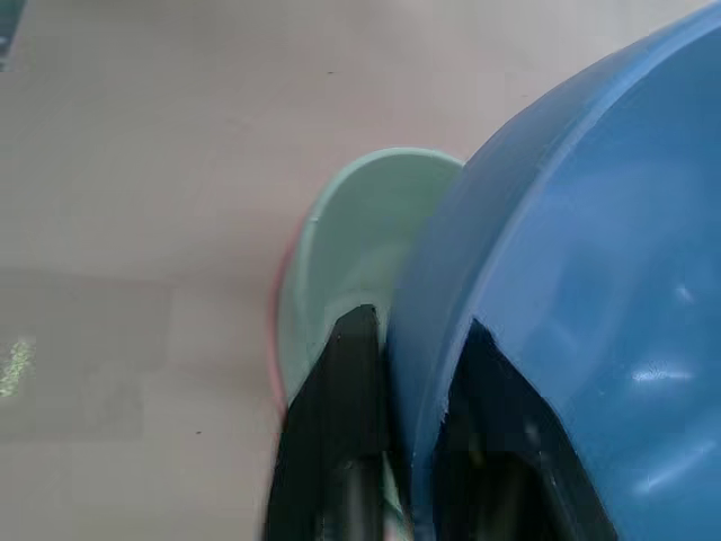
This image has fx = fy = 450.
Of pixel (157, 452) and pixel (570, 275), the one nearer the lens is pixel (570, 275).
Of pixel (513, 373) and pixel (666, 335), the one nearer the lens is pixel (513, 373).
Of pixel (522, 402) and pixel (185, 81), the one nearer the lens is pixel (522, 402).
The estimated depth of pixel (211, 236) from the camera is 7.0 inches.
From pixel (185, 81) to pixel (522, 402) it is 7.5 inches.
From pixel (570, 275) to pixel (211, 236) it is 5.1 inches.
